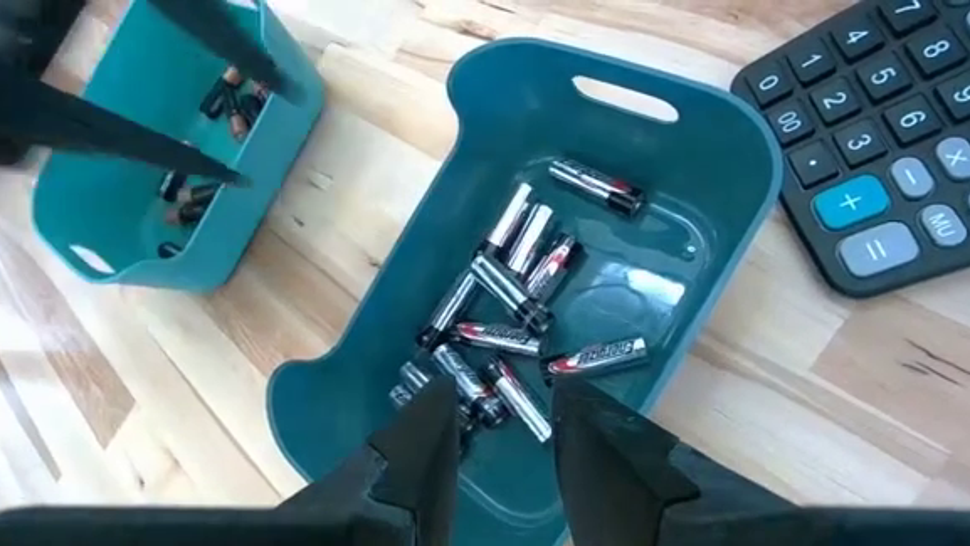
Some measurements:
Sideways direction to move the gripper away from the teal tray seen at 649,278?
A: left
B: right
A

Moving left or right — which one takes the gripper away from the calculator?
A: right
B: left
B

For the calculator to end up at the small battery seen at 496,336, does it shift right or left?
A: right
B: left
B

